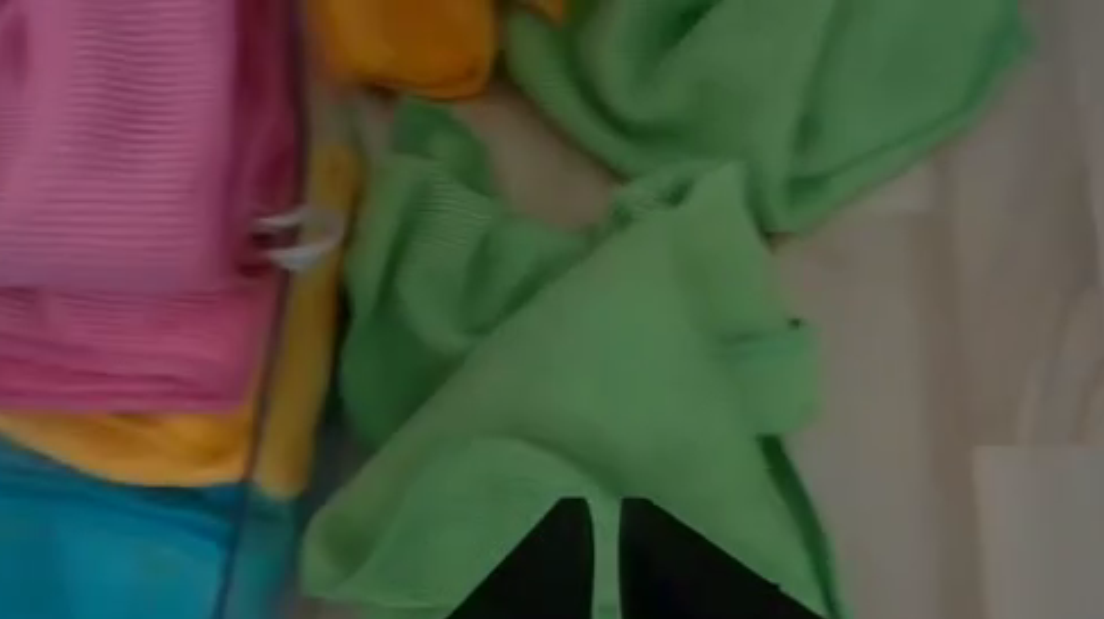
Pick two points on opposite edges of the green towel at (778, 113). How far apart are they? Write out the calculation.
True size ≈ 13.8 cm
Edge pixels: (547, 113), (977, 113)
Apparent size = 977 - 547 = 430 px
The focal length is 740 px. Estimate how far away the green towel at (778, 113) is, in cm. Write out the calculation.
Depth = focal length · true size / apparent size = 740 · 13.8 / 430 = 23.7 cm
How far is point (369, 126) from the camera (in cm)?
25.3
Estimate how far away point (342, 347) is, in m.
0.218
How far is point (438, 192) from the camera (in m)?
0.213
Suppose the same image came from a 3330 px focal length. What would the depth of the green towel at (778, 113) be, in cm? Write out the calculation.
Depth = focal length · true size / apparent size = 3330 · 13.8 / 430 = 106.9 cm
